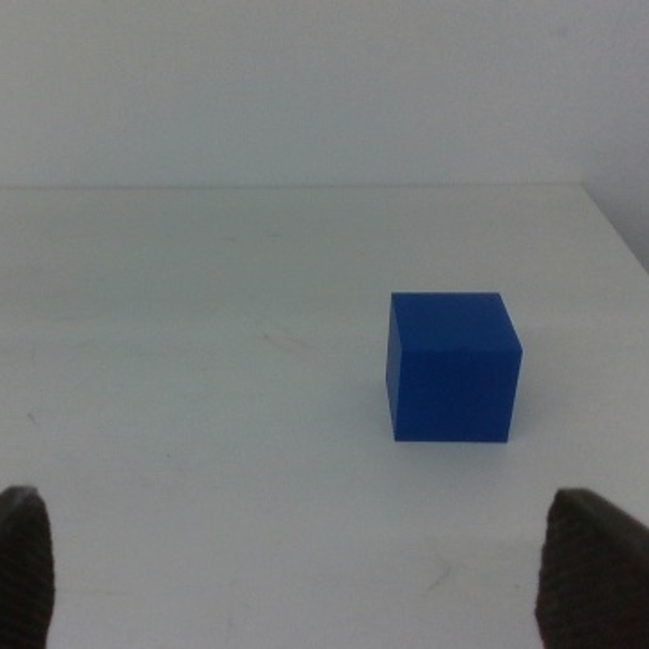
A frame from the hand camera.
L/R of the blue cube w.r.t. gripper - Right.
